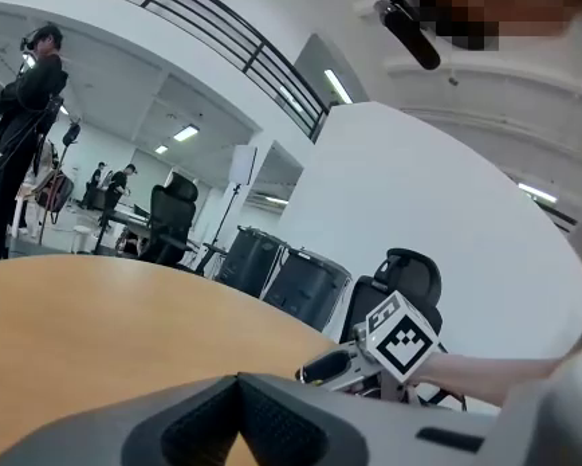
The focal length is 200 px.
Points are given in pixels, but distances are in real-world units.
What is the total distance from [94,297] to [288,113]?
377.7 cm

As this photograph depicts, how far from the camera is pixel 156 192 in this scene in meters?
1.253

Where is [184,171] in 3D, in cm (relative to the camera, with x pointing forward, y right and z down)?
(582.2, -323.3, -208.5)

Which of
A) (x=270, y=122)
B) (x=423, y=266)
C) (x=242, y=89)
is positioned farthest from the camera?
(x=270, y=122)

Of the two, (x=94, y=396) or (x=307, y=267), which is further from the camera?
(x=307, y=267)

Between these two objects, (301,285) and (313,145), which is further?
(313,145)

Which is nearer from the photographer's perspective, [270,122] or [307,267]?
[307,267]

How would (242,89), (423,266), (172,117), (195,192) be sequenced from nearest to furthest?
(423,266) → (195,192) → (242,89) → (172,117)

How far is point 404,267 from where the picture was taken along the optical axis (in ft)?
2.550

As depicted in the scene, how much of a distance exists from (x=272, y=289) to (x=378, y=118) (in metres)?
2.976

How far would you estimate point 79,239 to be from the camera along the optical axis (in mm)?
1864

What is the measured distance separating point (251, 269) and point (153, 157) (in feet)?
17.797

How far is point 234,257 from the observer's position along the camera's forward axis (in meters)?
2.375

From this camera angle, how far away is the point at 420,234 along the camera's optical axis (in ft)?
7.253

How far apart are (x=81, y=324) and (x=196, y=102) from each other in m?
3.674

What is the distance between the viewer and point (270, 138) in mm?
2927

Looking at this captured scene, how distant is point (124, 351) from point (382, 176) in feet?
9.902

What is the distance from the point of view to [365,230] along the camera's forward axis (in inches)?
101.29

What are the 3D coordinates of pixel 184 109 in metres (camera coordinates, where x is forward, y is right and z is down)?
(3.045, -1.692, -2.245)

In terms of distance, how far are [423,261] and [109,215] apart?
2.714 metres

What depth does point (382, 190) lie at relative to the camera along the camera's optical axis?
2.627m

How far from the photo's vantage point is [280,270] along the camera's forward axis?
1.977m

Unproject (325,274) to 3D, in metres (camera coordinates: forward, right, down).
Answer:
(1.739, 0.298, 0.347)
